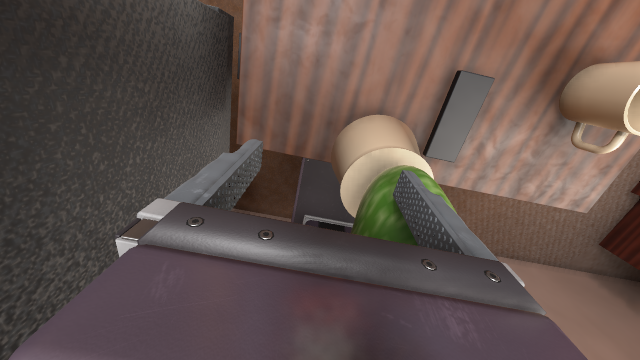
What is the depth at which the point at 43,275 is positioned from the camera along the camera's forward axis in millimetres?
213

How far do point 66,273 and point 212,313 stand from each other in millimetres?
313

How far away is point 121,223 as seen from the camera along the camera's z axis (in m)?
0.295

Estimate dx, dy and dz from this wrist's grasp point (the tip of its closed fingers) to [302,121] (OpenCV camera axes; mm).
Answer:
(-39, -92, 212)

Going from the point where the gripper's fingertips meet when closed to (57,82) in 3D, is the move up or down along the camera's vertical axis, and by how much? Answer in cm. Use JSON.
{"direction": "up", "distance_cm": 7.4}

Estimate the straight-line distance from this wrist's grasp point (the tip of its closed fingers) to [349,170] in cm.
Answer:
11.8

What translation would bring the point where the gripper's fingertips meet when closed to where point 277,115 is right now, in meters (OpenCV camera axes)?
(-0.081, -0.102, 0.208)

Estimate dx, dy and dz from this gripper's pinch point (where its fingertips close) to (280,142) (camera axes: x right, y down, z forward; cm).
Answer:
(-8.0, -5.9, 22.8)

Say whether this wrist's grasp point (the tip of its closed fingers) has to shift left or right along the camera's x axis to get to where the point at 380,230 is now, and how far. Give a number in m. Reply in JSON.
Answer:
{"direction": "right", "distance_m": 0.042}

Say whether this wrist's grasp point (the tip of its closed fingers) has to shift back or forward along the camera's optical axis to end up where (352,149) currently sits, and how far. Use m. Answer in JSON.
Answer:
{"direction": "forward", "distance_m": 0.142}

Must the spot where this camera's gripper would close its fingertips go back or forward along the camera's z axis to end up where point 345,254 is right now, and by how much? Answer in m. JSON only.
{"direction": "back", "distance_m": 0.118}

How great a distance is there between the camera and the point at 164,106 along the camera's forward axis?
334 mm

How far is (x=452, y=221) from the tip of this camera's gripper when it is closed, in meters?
0.094

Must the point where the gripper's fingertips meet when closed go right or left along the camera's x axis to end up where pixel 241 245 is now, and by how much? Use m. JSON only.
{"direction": "left", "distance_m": 0.030}

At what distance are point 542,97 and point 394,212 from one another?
383mm

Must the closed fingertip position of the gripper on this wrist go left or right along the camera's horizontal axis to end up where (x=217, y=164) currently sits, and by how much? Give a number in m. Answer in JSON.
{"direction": "left", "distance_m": 0.064}

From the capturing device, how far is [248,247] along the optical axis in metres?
0.062

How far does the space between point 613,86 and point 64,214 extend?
2.137 feet

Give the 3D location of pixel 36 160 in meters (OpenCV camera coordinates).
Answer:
(-0.235, -0.016, 0.190)

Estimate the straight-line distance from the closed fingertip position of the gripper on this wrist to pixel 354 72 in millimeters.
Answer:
244
